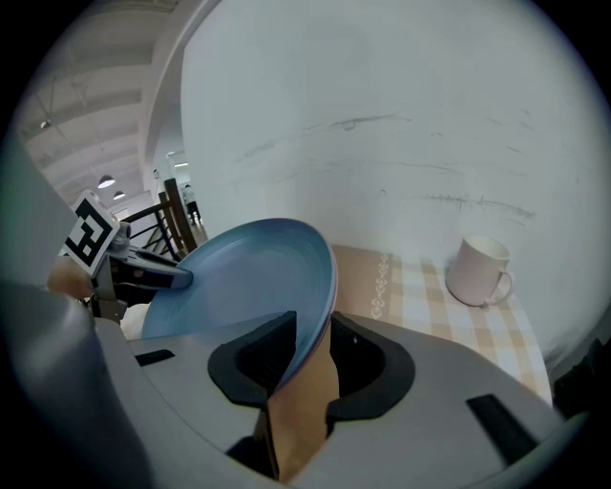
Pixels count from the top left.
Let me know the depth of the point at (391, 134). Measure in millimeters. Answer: 211 millimeters
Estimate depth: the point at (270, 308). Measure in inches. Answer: 5.6 inches
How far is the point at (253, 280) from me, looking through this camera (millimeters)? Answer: 164 millimeters
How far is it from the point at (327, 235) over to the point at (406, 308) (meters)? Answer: 0.251 meters
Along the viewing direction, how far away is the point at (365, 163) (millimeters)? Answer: 262 millimeters
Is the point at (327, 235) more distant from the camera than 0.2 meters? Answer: yes
